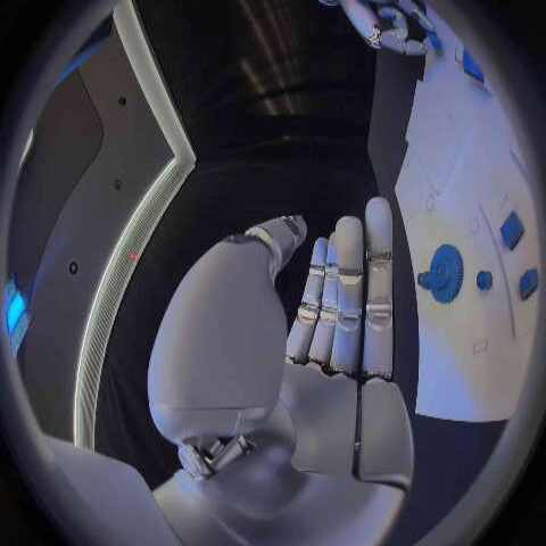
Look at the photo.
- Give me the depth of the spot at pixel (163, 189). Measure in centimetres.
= 125.6
